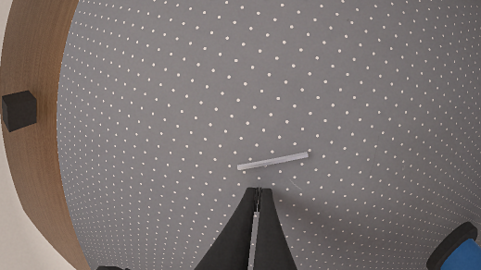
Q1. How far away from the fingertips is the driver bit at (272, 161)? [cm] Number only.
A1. 2.4

